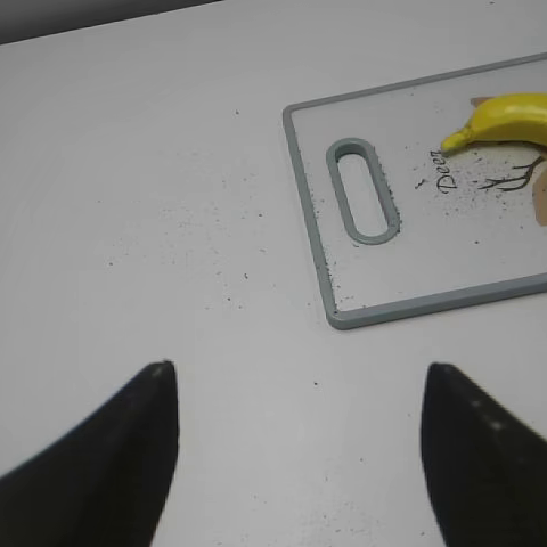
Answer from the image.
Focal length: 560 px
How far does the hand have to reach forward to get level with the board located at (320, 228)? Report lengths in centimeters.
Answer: Close to 29.2 centimeters.
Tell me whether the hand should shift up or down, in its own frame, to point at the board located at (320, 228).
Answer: Shift down.
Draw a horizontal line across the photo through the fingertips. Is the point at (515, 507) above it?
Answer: No.
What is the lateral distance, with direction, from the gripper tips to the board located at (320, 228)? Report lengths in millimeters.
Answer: It's 19 millimeters right.
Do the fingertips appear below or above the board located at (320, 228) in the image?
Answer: The fingertips appear below the board located at (320, 228) in the image.
